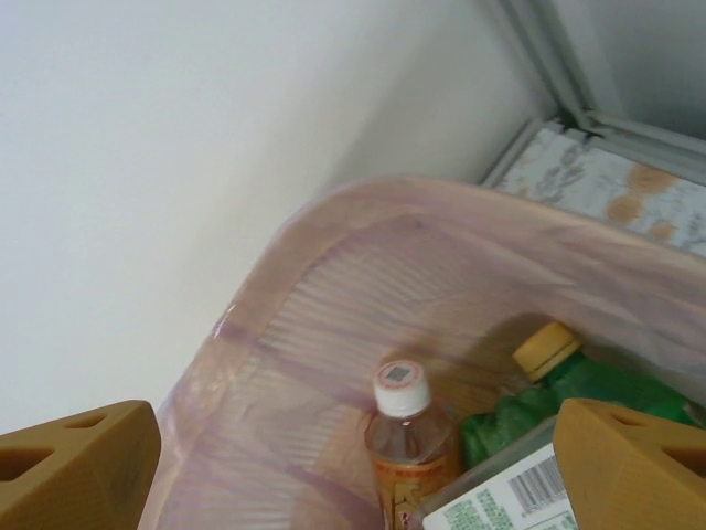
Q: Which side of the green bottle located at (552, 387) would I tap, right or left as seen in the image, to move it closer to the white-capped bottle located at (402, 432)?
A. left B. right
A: B
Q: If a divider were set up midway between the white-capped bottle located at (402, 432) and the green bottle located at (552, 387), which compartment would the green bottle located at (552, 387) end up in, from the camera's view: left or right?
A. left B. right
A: B
